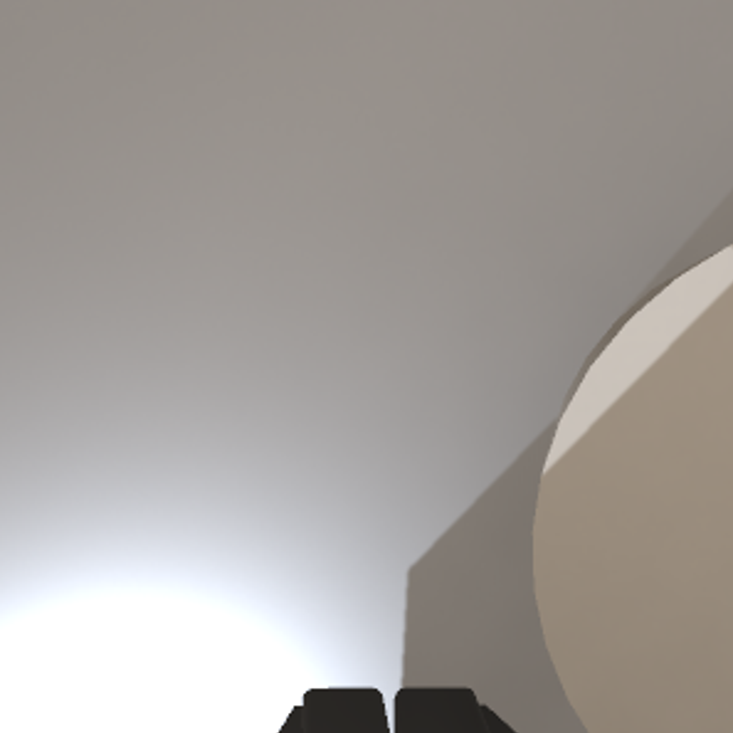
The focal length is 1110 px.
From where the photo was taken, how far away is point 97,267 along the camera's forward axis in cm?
12.4

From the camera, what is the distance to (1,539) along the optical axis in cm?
12.8

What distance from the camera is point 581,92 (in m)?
0.114

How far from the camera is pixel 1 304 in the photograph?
0.127 m

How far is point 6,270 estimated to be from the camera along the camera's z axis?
0.127 meters

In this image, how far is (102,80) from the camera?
0.123 m

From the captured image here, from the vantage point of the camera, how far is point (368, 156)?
0.118 meters

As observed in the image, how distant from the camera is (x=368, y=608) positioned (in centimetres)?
12.0

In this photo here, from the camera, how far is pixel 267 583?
0.122 metres
